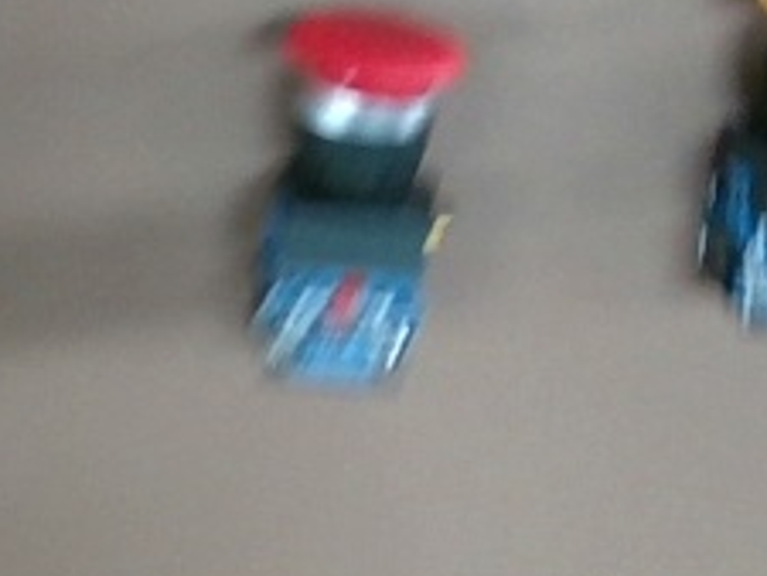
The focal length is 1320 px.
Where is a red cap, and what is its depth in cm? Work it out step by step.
Pixel: (383, 56)
Opposite edges: (288, 35), (462, 70)
Span in the image = √((462 − 288)² + (70 − 35)²) = 177 px
Physical span ≈ 3.8 cm
Depth = focal length × physical span ÷ span in the image = 1320 × 3.8 ÷ 177 = 28.3 cm
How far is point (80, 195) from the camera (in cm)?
30.4
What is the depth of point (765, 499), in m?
0.339
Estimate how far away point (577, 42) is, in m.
0.299
